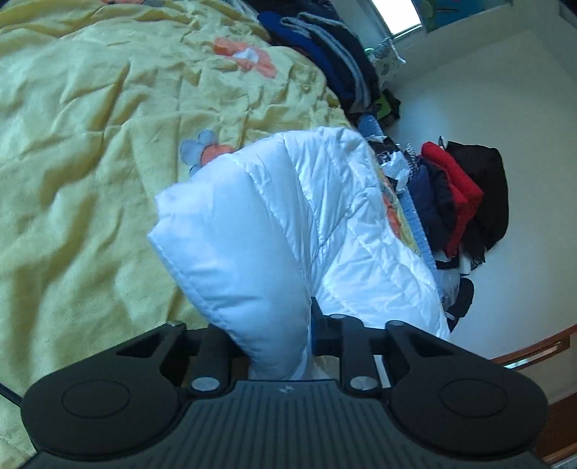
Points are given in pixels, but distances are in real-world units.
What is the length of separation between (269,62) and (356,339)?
336 mm

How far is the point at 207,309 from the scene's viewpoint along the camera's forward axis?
8.6cm

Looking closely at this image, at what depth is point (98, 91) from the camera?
4.27 inches

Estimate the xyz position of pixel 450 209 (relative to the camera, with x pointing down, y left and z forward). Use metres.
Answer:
(-0.173, -0.904, 1.281)

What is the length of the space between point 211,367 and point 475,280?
7.363 ft

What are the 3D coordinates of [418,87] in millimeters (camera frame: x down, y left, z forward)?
(-1512, -1311, 2130)

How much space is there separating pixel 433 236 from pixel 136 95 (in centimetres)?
155.3

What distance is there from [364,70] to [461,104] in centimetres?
220.2

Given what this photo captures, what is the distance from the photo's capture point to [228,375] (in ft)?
0.214

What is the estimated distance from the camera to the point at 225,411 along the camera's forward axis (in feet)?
0.162

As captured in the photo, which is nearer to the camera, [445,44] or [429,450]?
[429,450]

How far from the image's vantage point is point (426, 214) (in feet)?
4.389

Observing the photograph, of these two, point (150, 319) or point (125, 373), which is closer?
point (125, 373)

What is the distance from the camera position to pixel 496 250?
1.623 meters

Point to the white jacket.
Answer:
[325, 224]

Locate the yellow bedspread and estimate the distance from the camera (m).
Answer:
(90, 144), 0.104 m

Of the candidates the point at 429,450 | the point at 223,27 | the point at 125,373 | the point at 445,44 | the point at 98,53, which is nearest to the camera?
the point at 429,450

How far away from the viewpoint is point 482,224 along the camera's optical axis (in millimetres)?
1333

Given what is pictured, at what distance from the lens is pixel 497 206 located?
130.6cm
